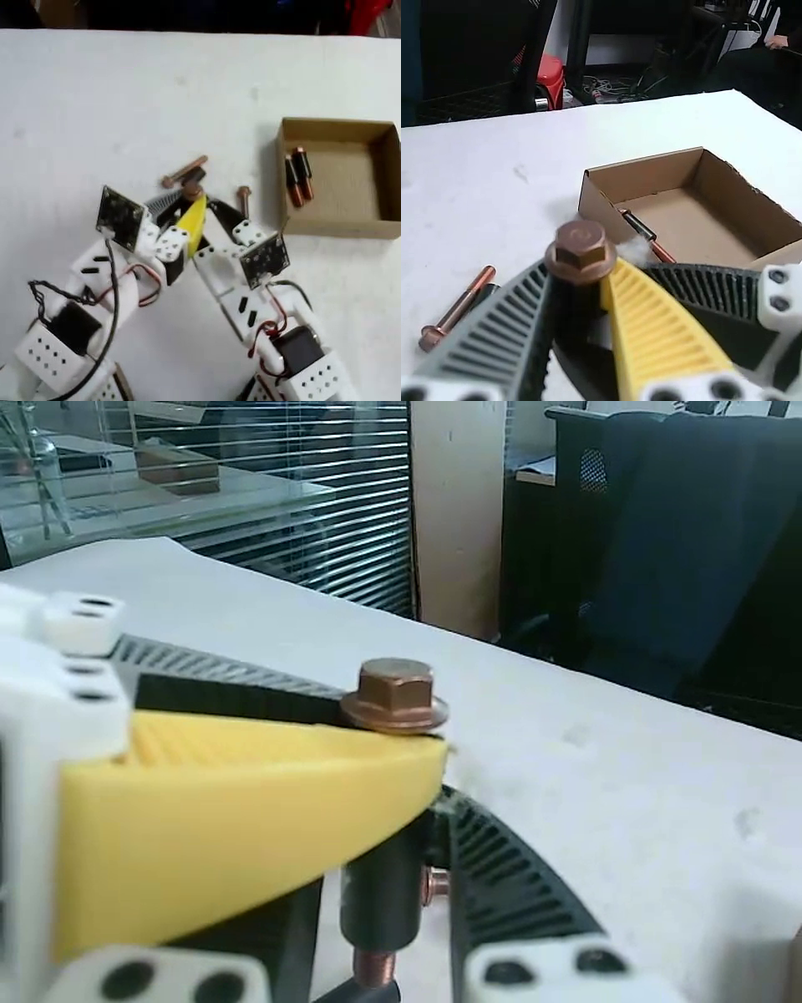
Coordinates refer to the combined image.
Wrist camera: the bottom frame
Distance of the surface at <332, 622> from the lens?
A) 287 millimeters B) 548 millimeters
B)
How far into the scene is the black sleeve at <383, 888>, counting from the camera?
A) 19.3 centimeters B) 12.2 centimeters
B)
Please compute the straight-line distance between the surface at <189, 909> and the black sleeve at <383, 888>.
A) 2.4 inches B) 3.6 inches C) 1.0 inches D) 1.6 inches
A)
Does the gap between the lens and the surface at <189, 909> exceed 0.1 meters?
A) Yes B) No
B)
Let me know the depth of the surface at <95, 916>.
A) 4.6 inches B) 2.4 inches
B)
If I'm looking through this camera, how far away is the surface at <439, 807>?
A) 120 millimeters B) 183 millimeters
A)
